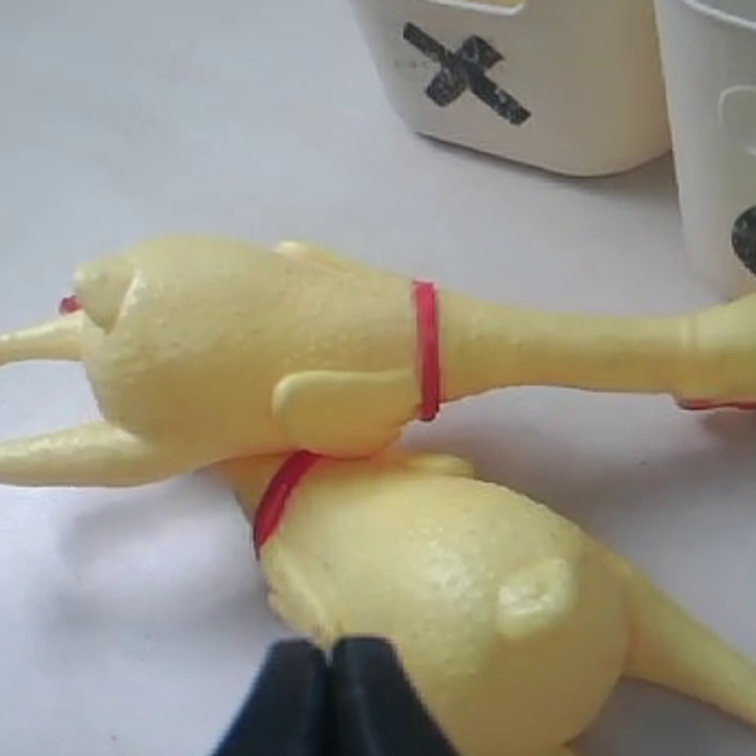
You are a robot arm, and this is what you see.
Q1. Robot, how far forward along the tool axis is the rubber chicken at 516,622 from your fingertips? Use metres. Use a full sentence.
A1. The remaining forward travel before the fingers are even with the rubber chicken at 516,622 is 0.16 metres.

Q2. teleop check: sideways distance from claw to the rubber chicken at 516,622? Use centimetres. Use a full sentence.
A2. To line the gripper up with the rubber chicken at 516,622, it needs to move 5 centimetres right.

